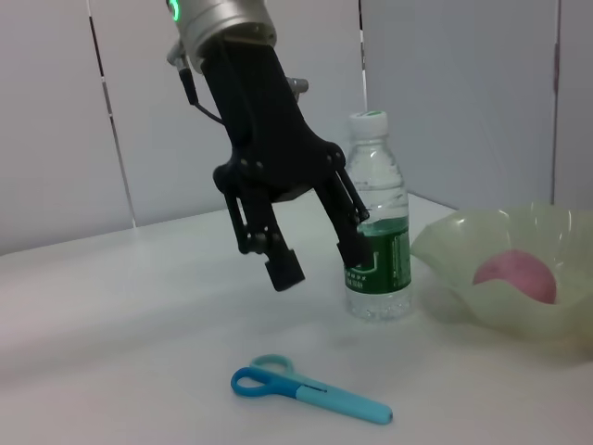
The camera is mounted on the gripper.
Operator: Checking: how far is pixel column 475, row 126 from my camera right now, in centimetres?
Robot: 69.1 cm
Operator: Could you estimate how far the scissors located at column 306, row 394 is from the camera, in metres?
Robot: 0.386 m
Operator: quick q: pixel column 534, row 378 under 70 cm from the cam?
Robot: yes
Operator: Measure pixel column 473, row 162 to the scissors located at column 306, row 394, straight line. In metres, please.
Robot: 0.433 m
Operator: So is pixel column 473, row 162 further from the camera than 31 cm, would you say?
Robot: yes
